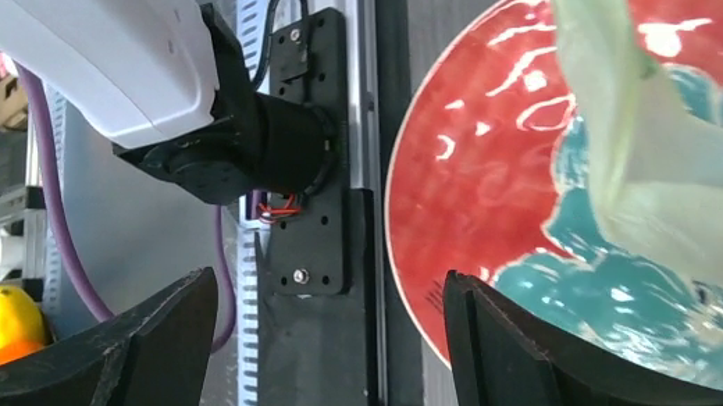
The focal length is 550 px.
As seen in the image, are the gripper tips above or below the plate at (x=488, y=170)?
Below

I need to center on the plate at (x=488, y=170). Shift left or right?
Right

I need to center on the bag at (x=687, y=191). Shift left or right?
Right

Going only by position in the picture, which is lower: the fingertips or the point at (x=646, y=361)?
The point at (x=646, y=361)

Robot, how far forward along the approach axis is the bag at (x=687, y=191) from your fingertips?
~1.0 inches

